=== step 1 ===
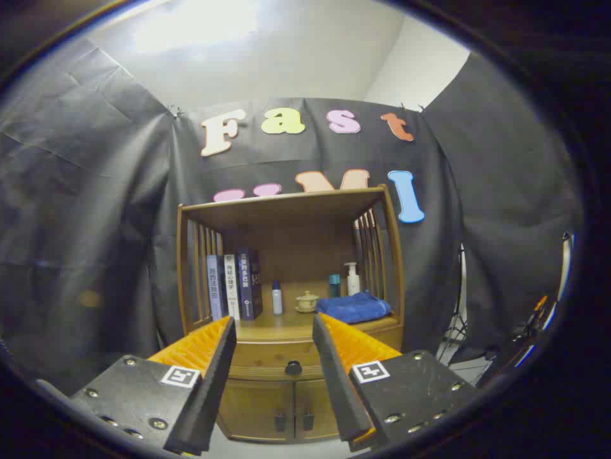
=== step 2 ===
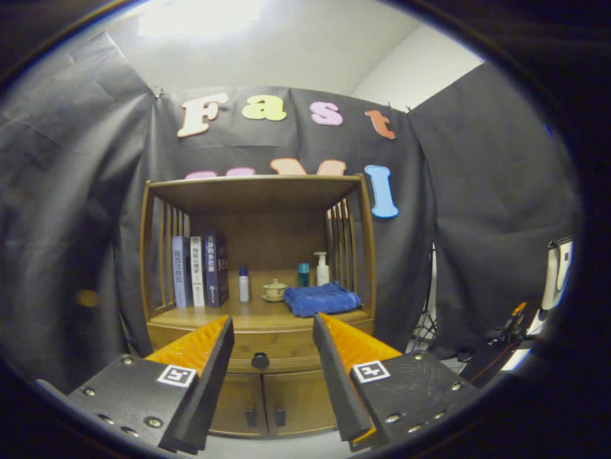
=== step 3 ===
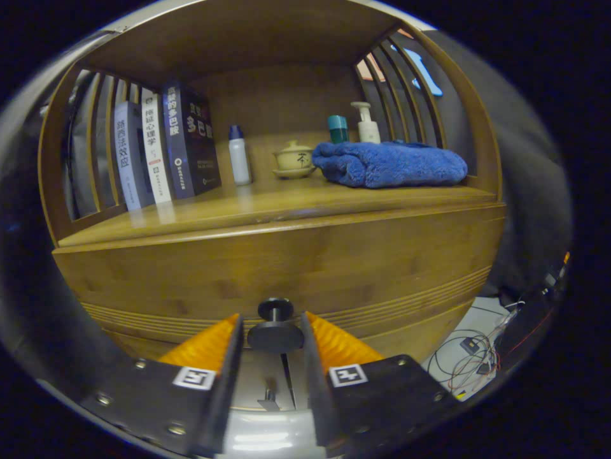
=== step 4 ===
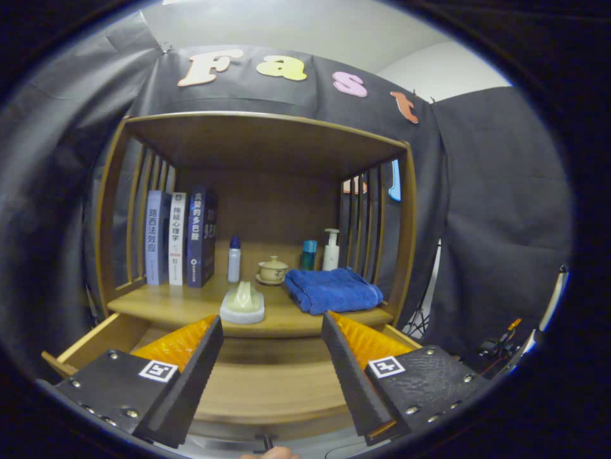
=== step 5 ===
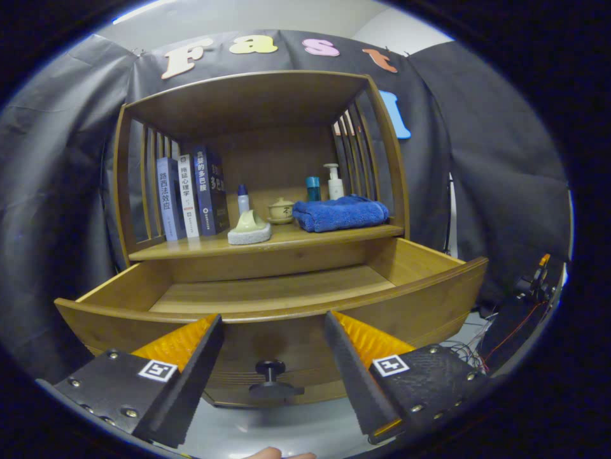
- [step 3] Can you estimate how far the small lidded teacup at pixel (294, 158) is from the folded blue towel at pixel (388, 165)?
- Approximately 21.5 cm
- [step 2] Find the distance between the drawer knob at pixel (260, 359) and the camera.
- Approximately 34.4 cm
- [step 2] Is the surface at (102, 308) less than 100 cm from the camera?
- Yes
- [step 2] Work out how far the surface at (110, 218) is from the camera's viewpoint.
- Approximately 55.4 cm
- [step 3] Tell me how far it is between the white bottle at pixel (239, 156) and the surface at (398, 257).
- Approximately 33.4 cm
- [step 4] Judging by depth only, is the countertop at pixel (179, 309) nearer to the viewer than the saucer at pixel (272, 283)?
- Yes
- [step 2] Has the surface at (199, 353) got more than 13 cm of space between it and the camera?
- No
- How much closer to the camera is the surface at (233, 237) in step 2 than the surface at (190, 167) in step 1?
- 19.7 cm
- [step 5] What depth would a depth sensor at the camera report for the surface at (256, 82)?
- Approximately 33.5 cm
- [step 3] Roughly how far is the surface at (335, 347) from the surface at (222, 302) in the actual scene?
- Approximately 10.4 cm
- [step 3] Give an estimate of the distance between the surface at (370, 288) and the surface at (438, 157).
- Approximately 18.5 cm
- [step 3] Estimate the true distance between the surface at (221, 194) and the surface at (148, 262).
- Approximately 17.9 cm
